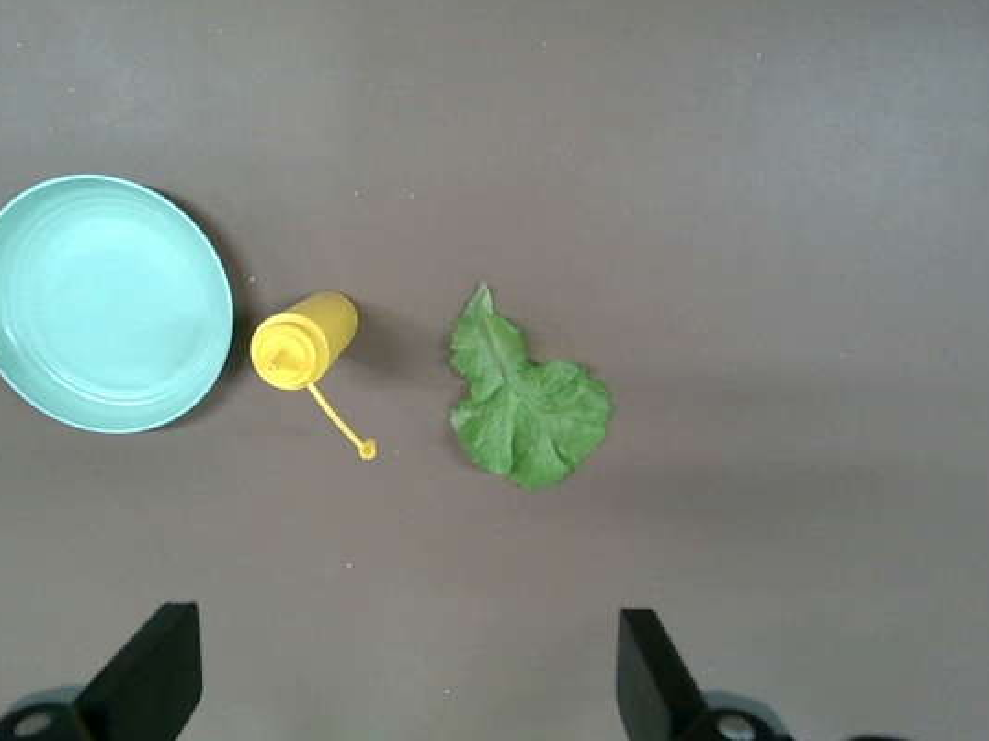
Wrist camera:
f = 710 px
Q1. To put the yellow squeeze bottle @ (x=296, y=344) where the green lettuce leaf @ (x=534, y=418) is, should it go right or left in the photo?
a. right b. left
A1. a

Q2. If the goal is to close the gap to the yellow squeeze bottle @ (x=296, y=344), should the gripper travel up or down in the image?
a. up b. down
A2. a

Q3. gripper goes 60 cm forward, fingertips short of the yellow squeeze bottle @ (x=296, y=344)?
a. Yes b. No
A3. b

